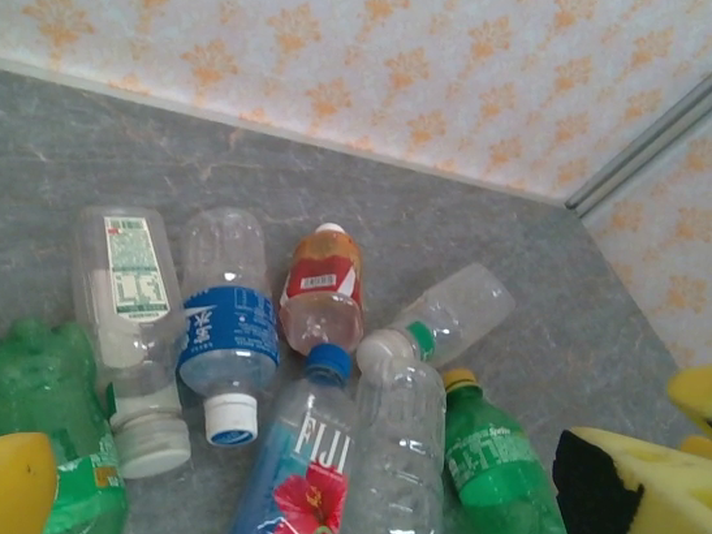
wrist image vertical delta from the gripper's centerline to the Fiji bottle at x=294, y=489:
down 15.1 cm
lateral move to align with the Fiji bottle at x=294, y=489:
left 0.3 cm
forward fingertip travel left to the Fiji bottle at x=294, y=489:
12.3 cm
